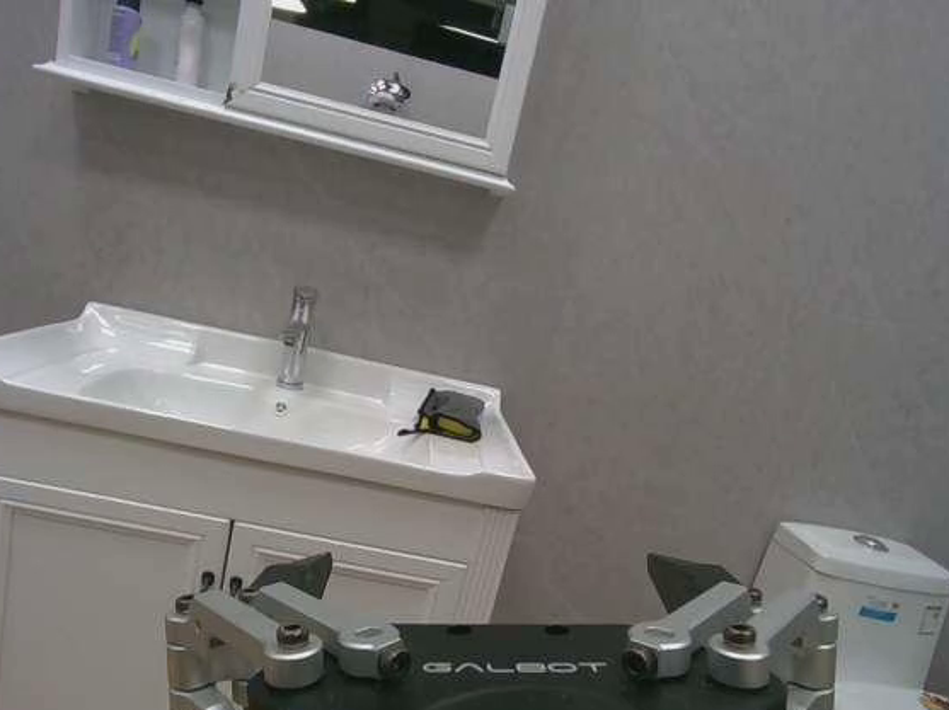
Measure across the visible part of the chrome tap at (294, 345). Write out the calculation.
Actual size ~ 18.6 cm
Opposite edges: (287, 386), (305, 286)
Size in pixels = sqrt((305 - 287)**2 + (386 - 286)**2) = 102 px
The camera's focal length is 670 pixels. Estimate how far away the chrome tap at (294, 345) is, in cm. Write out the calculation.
Distance from the camera = focal length * actual size / size in pixels = 670 * 18.6 / 102 = 122.2 cm
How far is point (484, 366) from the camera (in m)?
1.30
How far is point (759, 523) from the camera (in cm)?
141.1
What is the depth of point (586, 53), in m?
1.16
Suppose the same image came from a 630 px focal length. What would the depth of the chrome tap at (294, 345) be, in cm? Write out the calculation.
Distance from the camera = focal length * actual size / size in pixels = 630 * 18.6 / 102 = 114.9 cm
